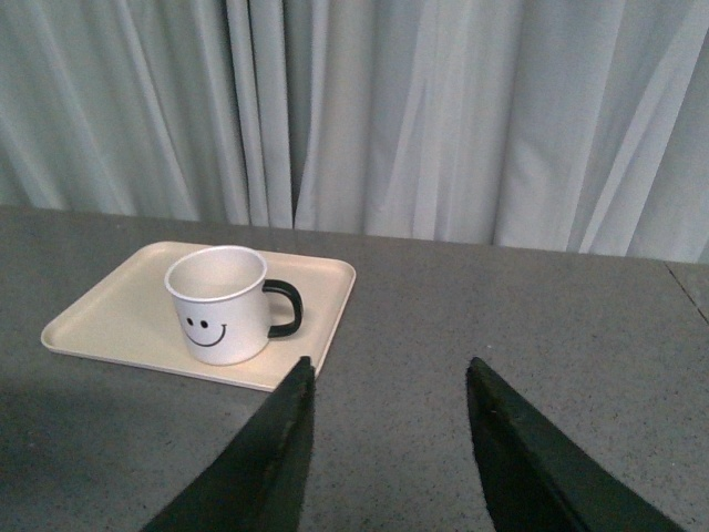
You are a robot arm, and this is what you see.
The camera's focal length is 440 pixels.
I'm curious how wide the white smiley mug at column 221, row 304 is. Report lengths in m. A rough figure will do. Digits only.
0.09

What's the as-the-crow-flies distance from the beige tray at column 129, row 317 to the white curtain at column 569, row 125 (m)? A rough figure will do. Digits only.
0.55

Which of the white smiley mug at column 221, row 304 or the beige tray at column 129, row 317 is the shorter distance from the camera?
white smiley mug

